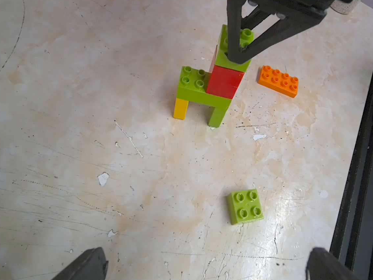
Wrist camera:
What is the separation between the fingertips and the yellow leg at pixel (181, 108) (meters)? Approx. 0.201 m.
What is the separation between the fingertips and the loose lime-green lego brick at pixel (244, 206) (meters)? Approx. 0.155 m.
